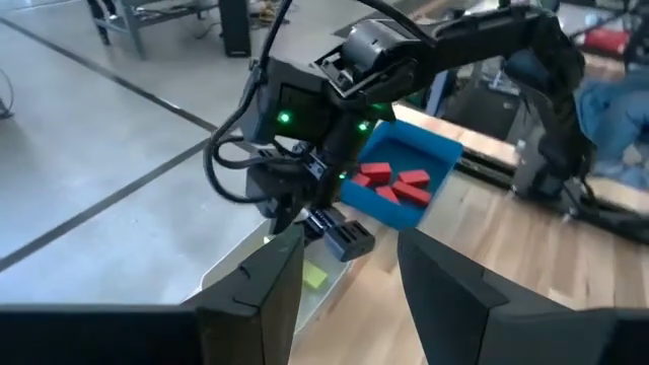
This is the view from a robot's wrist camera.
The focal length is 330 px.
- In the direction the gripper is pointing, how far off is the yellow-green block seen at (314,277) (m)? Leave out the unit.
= 0.325
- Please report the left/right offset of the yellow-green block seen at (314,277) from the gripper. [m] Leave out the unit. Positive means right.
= -0.030
